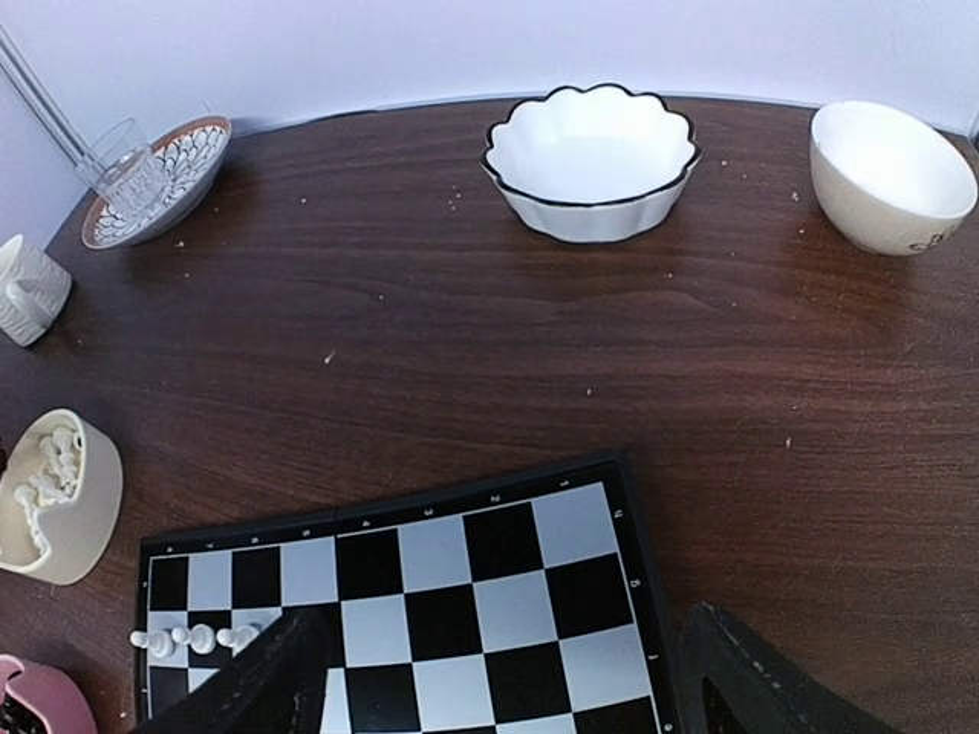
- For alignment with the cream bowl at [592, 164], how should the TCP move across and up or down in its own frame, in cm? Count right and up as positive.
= [6.5, 7.7]
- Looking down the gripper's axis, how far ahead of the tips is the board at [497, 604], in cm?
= 8.3
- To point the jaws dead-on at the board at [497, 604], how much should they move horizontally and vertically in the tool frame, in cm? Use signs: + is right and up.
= [-0.2, -8.8]
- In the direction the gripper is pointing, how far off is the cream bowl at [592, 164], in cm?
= 31.3
